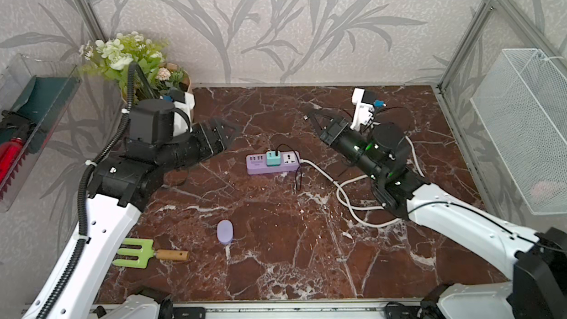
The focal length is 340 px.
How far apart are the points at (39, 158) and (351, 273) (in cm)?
73.6
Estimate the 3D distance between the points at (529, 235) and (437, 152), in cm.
62.5
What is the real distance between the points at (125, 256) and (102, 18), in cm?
70.0
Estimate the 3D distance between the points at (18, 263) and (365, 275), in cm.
80.8
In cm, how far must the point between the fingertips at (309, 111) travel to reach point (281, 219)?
33.7
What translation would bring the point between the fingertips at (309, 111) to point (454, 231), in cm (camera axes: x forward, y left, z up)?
-23.2, -19.8, -18.9
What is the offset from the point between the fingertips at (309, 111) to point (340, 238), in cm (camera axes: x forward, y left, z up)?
12.8, -9.6, -33.2
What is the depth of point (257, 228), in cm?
90.0
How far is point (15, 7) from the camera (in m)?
0.754
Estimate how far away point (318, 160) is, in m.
1.033
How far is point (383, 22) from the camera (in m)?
1.077
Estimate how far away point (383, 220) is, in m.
0.905
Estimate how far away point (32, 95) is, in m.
0.749
